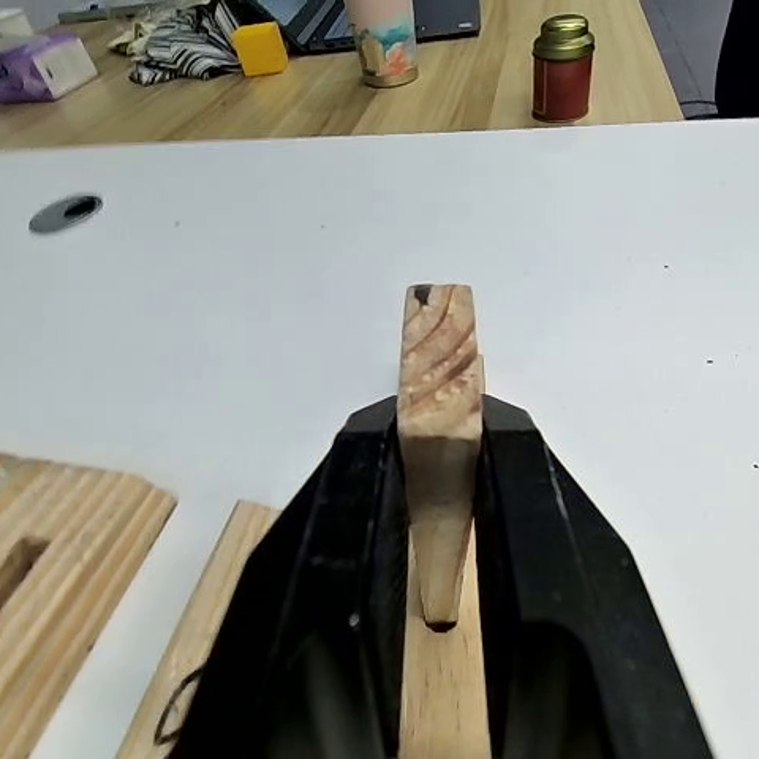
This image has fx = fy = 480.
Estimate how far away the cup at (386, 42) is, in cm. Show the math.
Real span ≈ 6.1 cm
Edges: (356, 44), (415, 41)
Span in pixels = √((415 - 356)² + (44 - 41)²) = 59 px
Distance = focal length · real span / span in pixels = 480 · 6.1 / 59 = 49.6 cm
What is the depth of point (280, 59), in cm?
58.0
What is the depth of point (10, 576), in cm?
17.4
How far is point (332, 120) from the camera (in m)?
0.47
